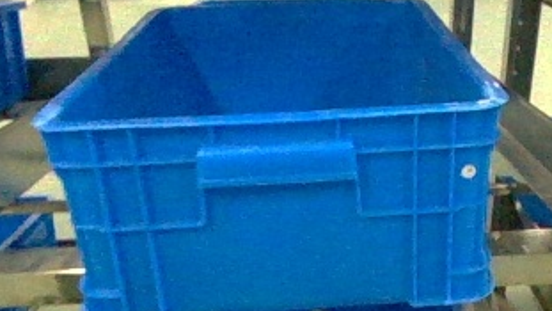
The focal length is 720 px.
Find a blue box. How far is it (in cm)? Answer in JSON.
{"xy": [263, 153], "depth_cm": 47.7}
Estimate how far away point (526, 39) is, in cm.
125.5
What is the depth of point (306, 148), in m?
0.480
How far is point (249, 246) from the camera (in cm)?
52.1
